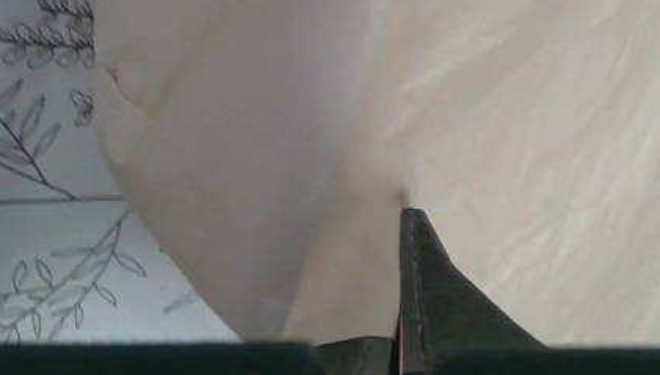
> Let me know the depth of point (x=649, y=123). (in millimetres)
222 mm
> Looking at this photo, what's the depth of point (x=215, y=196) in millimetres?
150 mm
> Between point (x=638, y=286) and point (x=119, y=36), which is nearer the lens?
point (x=119, y=36)
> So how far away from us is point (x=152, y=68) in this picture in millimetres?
136 mm
